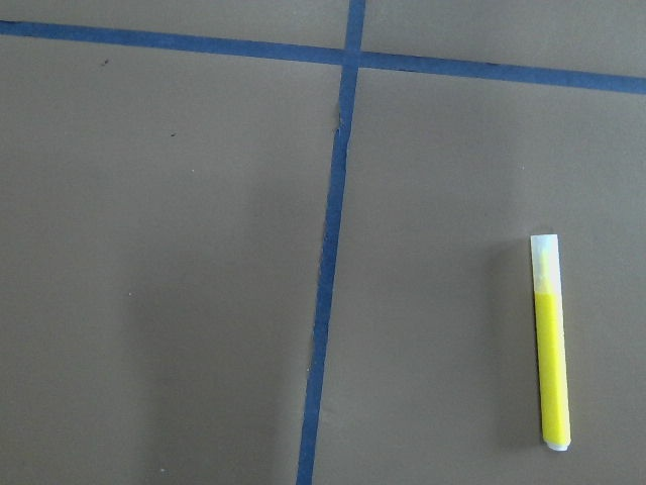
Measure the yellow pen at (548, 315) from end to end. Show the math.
Physical span ≈ 13.5 cm
Edge pixels: (544, 234), (557, 450)
Apparent span = √((557 − 544)² + (450 − 234)²) = 216 px
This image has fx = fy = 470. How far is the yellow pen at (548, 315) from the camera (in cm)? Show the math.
Distance from the camera = focal length × physical span / apparent span = 470 × 13.5 / 216 = 29.4 cm
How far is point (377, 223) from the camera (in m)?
0.30
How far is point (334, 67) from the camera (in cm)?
30.1
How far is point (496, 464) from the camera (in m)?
0.30
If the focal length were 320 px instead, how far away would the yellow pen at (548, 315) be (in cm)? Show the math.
Distance from the camera = focal length × physical span / apparent span = 320 × 13.5 / 216 = 20.0 cm
